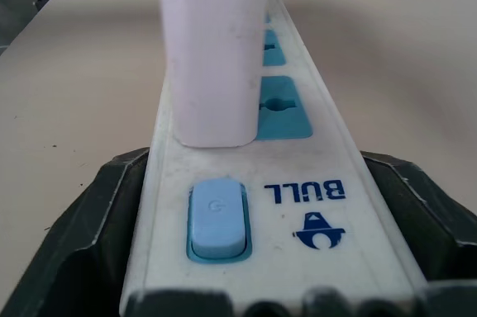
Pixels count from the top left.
<question>How wide do my fingers need to spread to hold the blue switch at pixel 217,220? A rough figure will do.</question>
<answer>1 centimetre</answer>
